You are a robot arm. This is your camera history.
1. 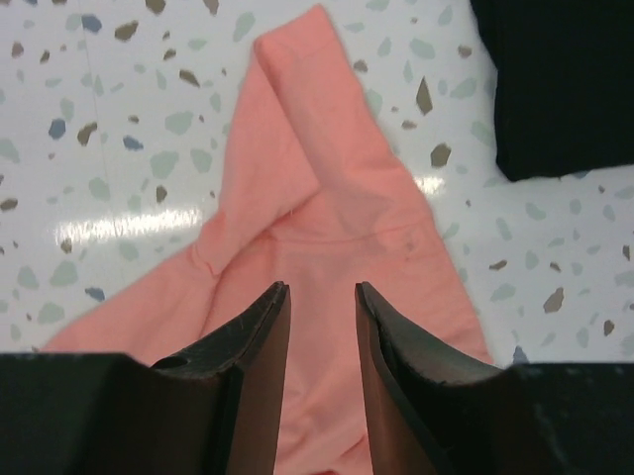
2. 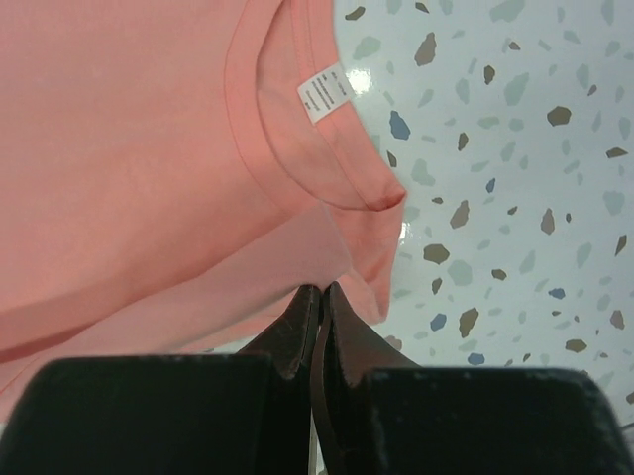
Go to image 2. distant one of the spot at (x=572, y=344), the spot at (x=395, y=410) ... the spot at (x=572, y=344)
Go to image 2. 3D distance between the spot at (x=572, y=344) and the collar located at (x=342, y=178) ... 25 centimetres
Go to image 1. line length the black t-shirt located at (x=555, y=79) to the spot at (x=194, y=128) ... 26 centimetres
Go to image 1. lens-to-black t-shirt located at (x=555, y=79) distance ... 27 centimetres
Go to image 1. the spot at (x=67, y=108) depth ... 29 centimetres
